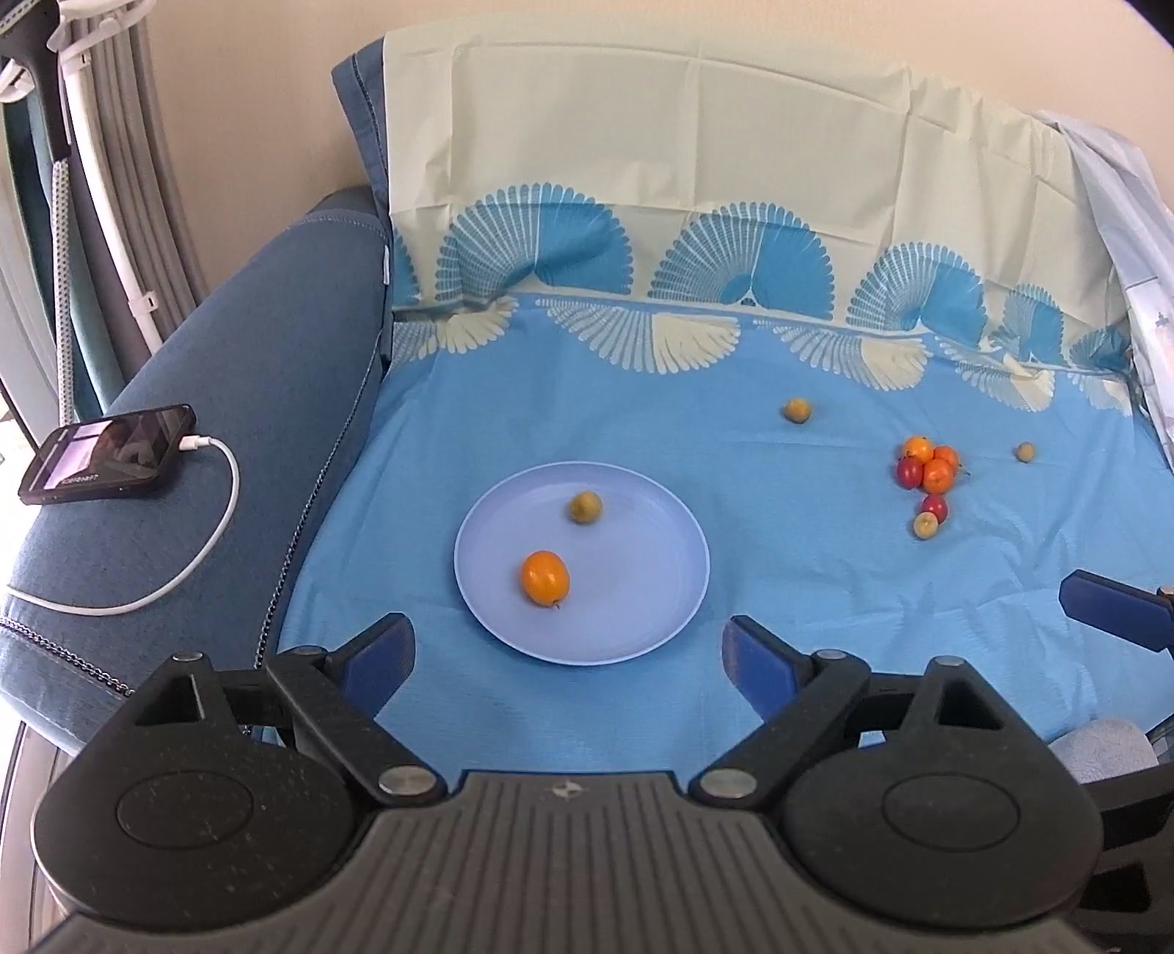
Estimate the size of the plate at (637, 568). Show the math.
Actual span: about 19.4 cm
Edges: (454, 563), (709, 563)
Span in pixels = 709 - 454 = 255 px
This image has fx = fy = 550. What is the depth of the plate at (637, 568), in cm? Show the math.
Depth = focal length * actual span / span in pixels = 550 * 19.4 / 255 = 41.8 cm
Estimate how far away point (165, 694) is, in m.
0.07
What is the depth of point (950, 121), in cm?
51.1
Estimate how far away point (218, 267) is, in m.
0.81
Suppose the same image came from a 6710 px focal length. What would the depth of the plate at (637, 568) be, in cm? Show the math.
Depth = focal length * actual span / span in pixels = 6710 * 19.4 / 255 = 510.5 cm
